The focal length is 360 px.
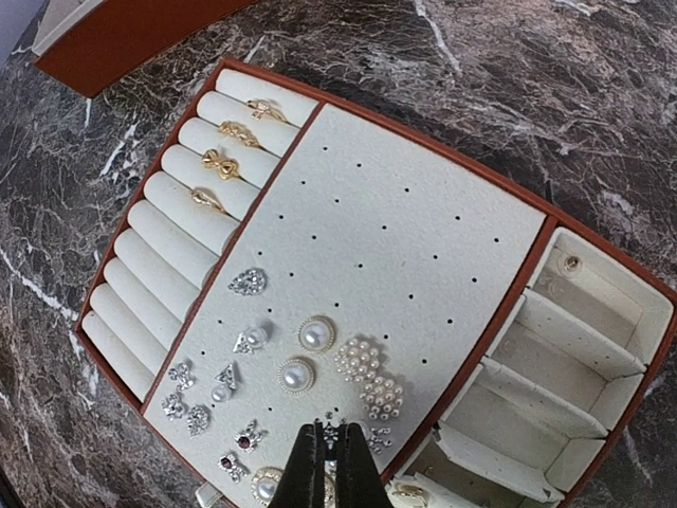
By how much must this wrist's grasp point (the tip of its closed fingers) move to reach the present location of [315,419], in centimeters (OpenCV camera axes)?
(-0.5, 0.2, 1.7)

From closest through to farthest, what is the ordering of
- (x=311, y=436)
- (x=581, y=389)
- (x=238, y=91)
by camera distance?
1. (x=311, y=436)
2. (x=581, y=389)
3. (x=238, y=91)

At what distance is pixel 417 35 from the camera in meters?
0.147

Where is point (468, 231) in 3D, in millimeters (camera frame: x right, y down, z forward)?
(43, -7, 107)

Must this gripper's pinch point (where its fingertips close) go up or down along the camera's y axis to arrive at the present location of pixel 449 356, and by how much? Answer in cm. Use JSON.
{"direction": "up", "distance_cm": 2.1}

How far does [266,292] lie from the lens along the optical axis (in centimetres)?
12.2

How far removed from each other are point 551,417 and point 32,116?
429 millimetres

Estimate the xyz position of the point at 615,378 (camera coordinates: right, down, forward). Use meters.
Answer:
(0.102, 0.044, 0.096)

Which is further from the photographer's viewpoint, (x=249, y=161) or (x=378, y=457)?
(x=249, y=161)

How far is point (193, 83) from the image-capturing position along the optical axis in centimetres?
18.1

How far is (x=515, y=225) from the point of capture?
103mm

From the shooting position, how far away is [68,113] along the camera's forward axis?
0.726ft

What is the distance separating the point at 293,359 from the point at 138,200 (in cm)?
10.2

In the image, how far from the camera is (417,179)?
0.114m

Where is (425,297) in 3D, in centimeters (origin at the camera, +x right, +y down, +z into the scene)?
(3.0, 1.3, 10.8)

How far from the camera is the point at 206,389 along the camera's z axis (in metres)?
0.123

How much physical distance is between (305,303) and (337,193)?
38mm

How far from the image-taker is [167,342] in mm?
133

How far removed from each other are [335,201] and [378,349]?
5.0 cm

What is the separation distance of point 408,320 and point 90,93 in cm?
26.0

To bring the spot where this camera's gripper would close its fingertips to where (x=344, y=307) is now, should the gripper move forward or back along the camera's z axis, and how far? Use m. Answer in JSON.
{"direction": "forward", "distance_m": 0.020}

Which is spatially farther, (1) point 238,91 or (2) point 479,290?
(1) point 238,91

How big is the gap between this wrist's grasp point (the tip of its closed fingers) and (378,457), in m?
0.022

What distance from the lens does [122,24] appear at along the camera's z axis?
0.163 meters

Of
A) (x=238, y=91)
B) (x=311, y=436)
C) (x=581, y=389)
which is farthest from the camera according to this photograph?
(x=238, y=91)

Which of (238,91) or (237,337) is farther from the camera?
(238,91)

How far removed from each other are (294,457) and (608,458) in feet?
0.410
